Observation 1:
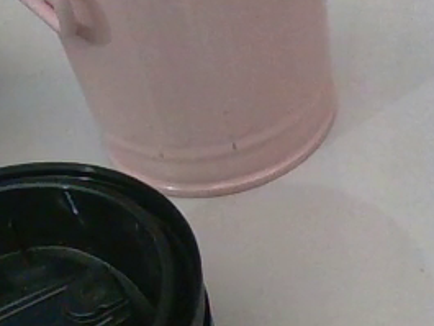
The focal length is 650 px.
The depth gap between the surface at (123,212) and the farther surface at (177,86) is 4.6 cm.
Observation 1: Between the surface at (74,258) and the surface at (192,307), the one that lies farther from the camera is the surface at (74,258).
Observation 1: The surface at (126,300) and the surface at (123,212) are 2.1 cm apart.
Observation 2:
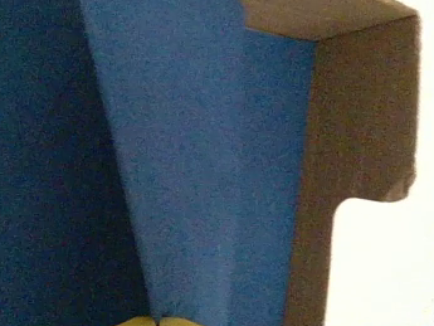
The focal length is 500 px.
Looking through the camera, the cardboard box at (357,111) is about 18.3 cm away.
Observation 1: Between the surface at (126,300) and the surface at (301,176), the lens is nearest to the surface at (126,300).
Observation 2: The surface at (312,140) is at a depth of 20.0 cm.
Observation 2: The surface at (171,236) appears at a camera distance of 11.9 cm.
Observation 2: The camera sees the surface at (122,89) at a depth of 11.0 cm.
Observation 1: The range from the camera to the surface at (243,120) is 21.0 cm.
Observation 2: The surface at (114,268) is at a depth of 17.6 cm.
